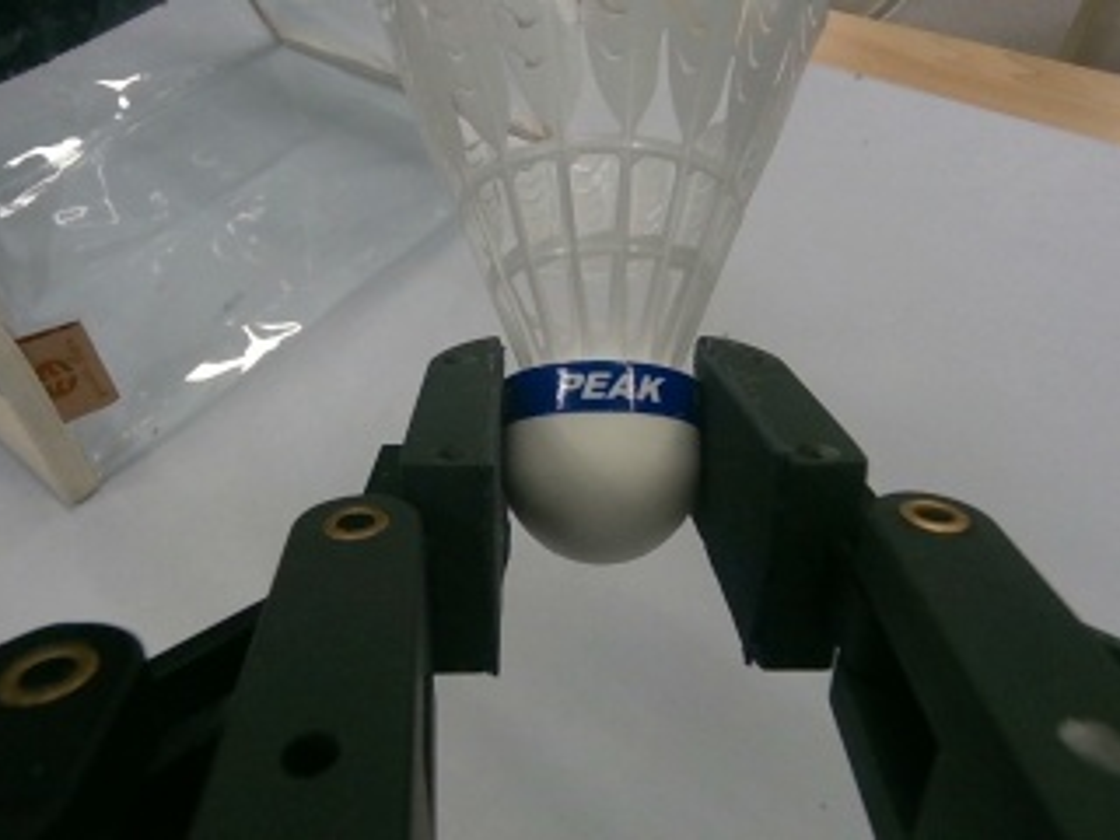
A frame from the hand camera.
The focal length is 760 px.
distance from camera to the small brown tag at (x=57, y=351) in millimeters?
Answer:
Approximately 221 mm.
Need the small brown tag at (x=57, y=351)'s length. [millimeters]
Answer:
Around 27 mm long.
